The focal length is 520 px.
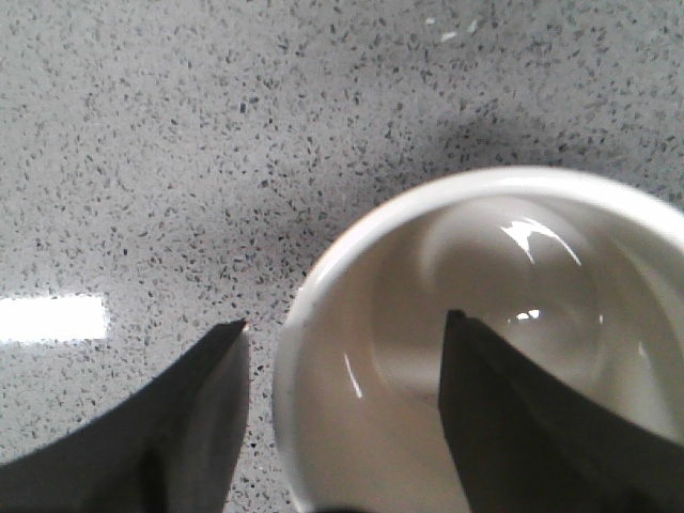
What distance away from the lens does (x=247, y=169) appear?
196 millimetres

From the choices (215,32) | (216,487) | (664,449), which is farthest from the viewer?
(215,32)

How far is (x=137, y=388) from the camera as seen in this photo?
0.694ft

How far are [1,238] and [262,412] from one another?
0.129m

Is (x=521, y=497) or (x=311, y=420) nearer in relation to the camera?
(x=521, y=497)

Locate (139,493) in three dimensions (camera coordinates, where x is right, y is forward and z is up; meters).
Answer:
(-0.026, 0.067, -0.033)

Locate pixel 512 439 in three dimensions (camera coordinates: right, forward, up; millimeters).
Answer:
(28, 86, -34)

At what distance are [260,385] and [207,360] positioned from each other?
0.111m

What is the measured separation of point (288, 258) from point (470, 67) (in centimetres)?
9.3

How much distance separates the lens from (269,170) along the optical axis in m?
0.194

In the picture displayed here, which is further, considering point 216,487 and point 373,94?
point 373,94

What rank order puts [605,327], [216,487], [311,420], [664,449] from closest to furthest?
1. [664,449]
2. [216,487]
3. [311,420]
4. [605,327]

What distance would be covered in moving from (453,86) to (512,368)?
11.5 centimetres

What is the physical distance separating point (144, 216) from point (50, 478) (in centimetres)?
15.3

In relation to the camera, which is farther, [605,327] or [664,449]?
[605,327]

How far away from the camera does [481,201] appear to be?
17.7cm

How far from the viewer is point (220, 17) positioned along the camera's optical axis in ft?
0.633

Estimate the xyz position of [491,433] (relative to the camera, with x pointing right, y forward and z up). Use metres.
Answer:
(0.026, 0.094, -0.036)

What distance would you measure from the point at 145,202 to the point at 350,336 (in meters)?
0.096

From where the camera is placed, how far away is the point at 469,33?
0.582 feet

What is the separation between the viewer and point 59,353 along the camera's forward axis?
0.711 ft

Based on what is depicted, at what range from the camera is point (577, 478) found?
0.222 ft

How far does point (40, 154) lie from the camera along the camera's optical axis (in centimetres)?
21.1
